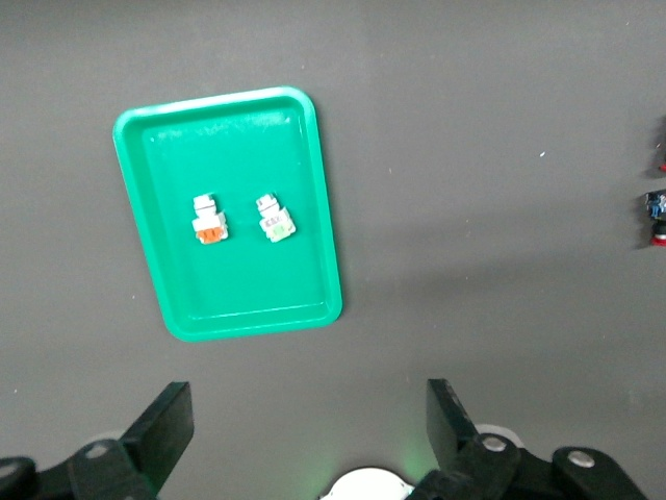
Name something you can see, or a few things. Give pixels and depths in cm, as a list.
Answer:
- green tray [240,293]: 60.8 cm

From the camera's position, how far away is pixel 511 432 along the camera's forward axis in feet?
2.228

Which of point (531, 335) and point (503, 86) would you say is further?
point (531, 335)

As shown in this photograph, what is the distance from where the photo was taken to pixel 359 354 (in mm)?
637

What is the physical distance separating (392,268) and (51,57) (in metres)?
0.533

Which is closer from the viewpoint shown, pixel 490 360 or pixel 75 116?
pixel 75 116

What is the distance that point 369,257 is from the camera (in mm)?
591

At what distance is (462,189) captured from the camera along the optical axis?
0.561 metres

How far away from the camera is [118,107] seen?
533 millimetres

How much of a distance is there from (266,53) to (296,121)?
0.090 metres

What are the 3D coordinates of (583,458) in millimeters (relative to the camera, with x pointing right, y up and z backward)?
(59, -49, -95)

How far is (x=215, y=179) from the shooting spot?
1.835 ft

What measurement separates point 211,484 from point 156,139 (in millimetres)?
595

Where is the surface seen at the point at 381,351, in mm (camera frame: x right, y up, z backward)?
(71, -153, -636)

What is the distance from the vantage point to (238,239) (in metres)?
0.584

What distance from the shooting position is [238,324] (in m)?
0.602

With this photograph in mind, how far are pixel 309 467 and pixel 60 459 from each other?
1.435ft

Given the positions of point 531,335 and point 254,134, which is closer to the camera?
point 254,134
